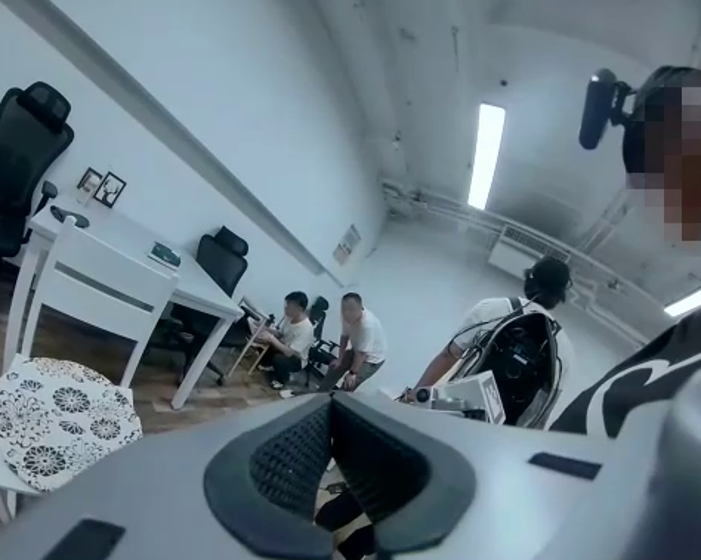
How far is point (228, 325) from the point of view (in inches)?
43.31

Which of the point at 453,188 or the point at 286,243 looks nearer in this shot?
the point at 286,243

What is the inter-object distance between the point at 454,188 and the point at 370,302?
2189mm

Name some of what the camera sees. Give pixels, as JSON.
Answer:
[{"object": "cushion", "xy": [59, 418]}]

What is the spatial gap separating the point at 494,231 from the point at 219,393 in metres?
3.635

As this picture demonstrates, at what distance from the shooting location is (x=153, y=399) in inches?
35.39

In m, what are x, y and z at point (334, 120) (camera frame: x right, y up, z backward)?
(-0.141, 1.747, -2.155)

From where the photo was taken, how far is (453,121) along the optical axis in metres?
1.996

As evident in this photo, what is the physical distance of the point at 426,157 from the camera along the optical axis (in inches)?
103.77

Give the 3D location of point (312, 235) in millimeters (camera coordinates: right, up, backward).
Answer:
(-456, 546, -2671)

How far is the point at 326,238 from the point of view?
292.3cm

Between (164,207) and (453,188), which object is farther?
(453,188)

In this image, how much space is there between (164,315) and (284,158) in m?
1.820

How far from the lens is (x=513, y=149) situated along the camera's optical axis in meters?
1.872

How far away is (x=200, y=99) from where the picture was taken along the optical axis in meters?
1.089

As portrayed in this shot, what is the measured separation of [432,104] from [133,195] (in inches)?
108.97

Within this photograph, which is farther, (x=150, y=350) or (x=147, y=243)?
(x=150, y=350)

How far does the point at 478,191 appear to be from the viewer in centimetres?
211.5
